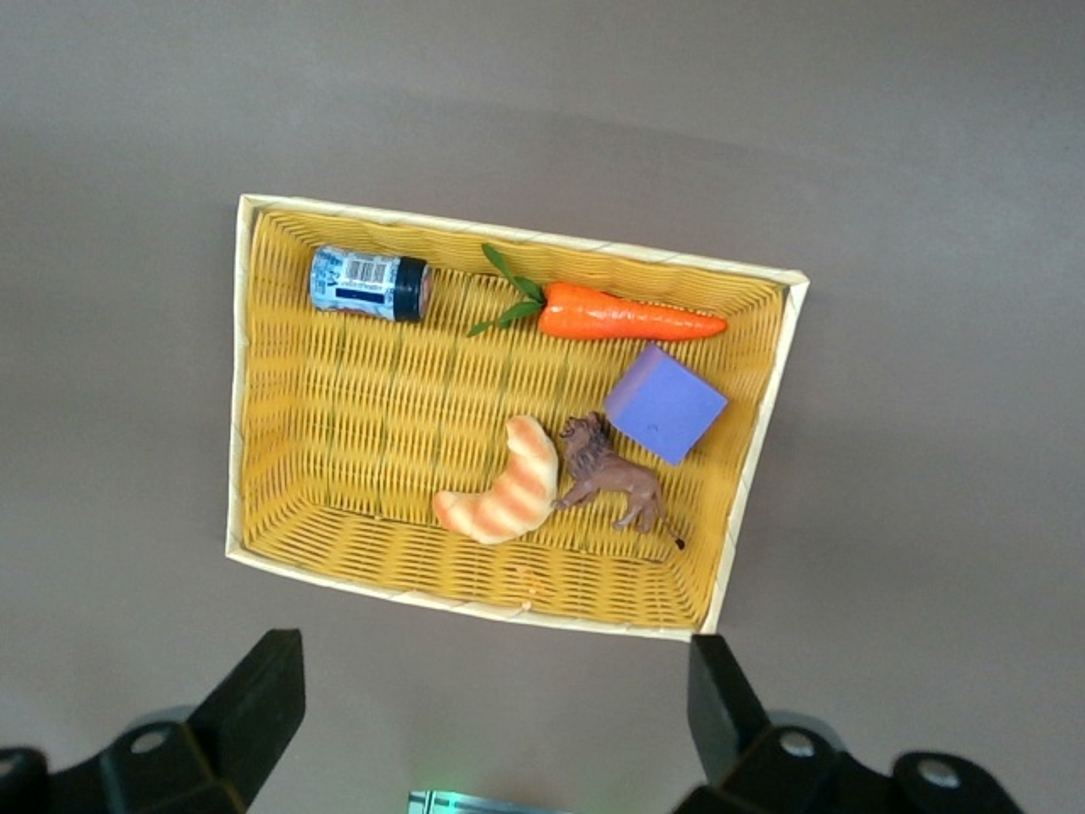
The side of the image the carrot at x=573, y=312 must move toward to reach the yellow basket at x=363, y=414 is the left.
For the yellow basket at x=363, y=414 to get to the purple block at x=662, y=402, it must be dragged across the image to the right.
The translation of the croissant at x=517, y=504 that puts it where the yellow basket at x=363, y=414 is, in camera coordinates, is 0.13 m to the left, 0.07 m up and 0.02 m forward.
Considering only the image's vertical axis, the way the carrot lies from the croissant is up.
